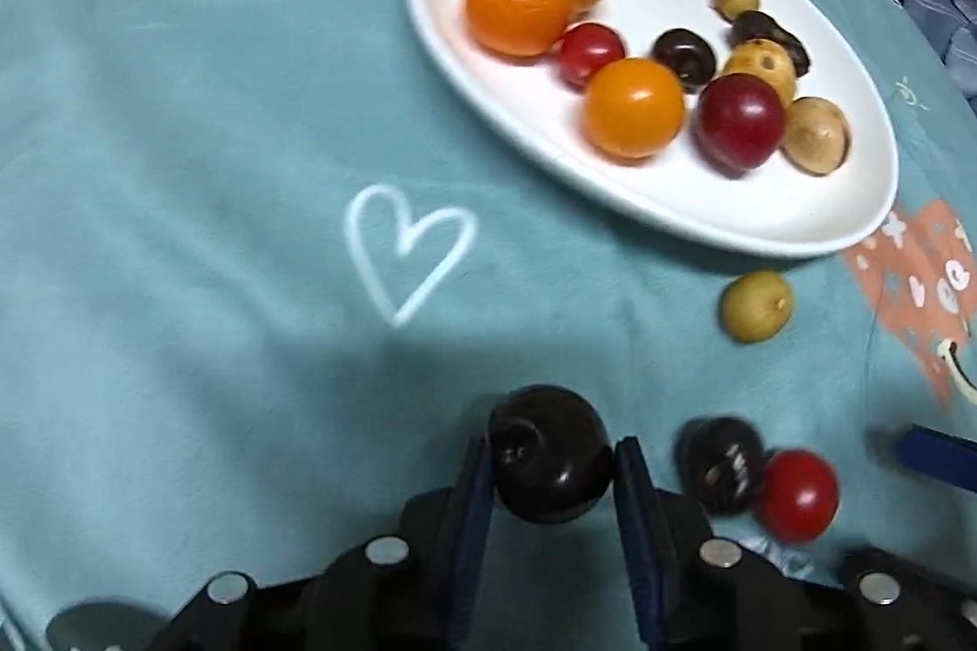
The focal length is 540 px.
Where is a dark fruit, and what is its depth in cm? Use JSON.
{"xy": [553, 460], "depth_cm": 11.3}
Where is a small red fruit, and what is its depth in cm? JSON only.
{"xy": [587, 48], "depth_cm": 19.1}
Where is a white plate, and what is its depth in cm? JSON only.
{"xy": [775, 212], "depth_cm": 21.7}
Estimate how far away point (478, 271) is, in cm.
17.3
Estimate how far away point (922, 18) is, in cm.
73.4
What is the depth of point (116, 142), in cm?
14.4
